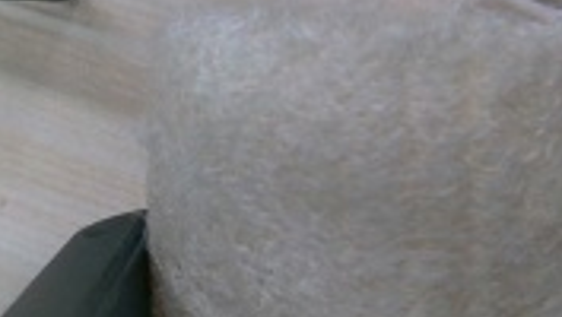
Operator: Does the gap between the lens and the beige loofah sponge seen at 376,312 exceed 4 centimeters?
Robot: yep
Operator: What's the z-distance of the spot at 274,258 from the camera, in centimetres? Roughly is fine.
Robot: 8 centimeters
Operator: Would you say the spot at 141,150 is behind the spot at 439,93, depth-wise, from the camera's view?
Robot: yep
Operator: What's the camera depth reading for the spot at 404,280, in centimetres? Roughly is fine.
Robot: 7 centimeters
Operator: Seen from the camera, which is farther off, the spot at 122,185 or the spot at 487,150?
Robot: the spot at 122,185
Operator: The spot at 328,236 is how far from the camera, in centimetres? Roughly is fine.
Robot: 7 centimeters
